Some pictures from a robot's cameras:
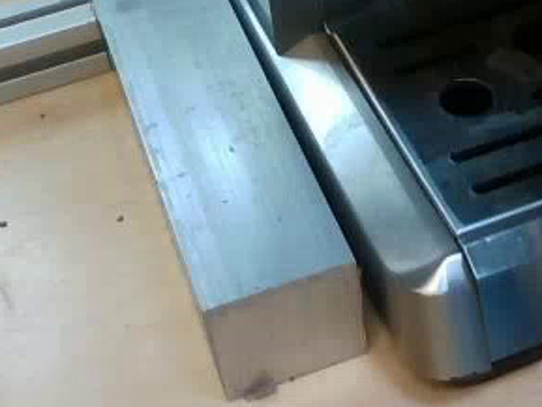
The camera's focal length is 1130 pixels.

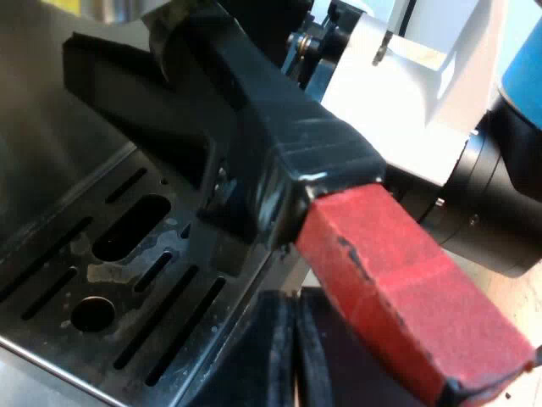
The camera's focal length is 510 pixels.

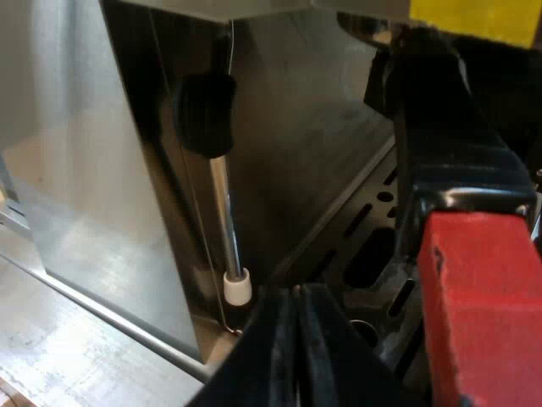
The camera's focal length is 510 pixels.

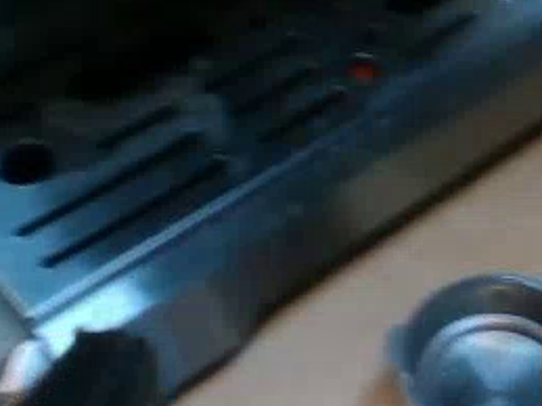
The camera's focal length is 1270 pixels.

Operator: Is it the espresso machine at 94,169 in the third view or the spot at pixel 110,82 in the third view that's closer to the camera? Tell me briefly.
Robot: That's the spot at pixel 110,82 in the third view.
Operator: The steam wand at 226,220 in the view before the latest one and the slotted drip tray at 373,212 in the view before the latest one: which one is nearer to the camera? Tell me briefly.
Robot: That would be the steam wand.
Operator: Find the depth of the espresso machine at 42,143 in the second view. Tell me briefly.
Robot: Close to 24.5 cm.
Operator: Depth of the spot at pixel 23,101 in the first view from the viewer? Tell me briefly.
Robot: Roughly 50.2 cm.
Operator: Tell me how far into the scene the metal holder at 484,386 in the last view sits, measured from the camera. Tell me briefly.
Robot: The camera is 39.5 cm from the metal holder at 484,386 in the last view.
